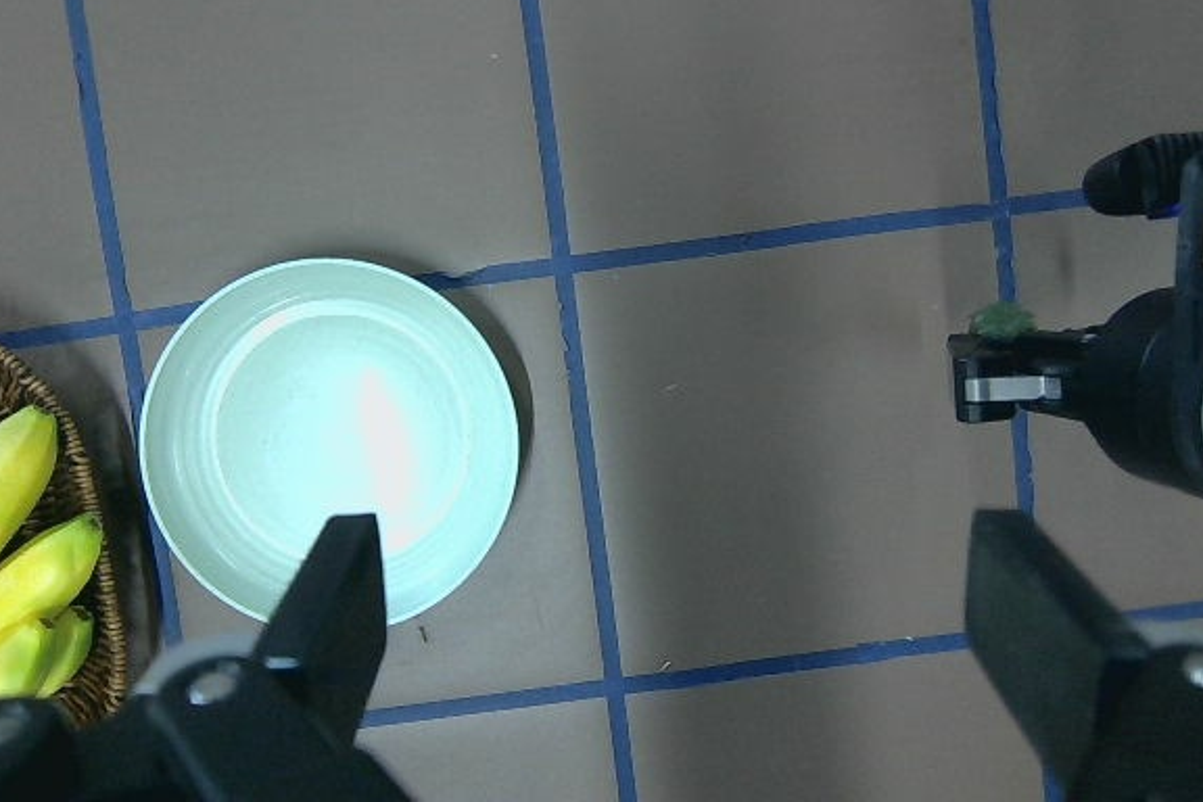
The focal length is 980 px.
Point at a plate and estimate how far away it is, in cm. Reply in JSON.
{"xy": [324, 389], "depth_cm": 52.0}
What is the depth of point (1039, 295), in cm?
52.9
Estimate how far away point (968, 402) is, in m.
0.397
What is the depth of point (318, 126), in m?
0.516
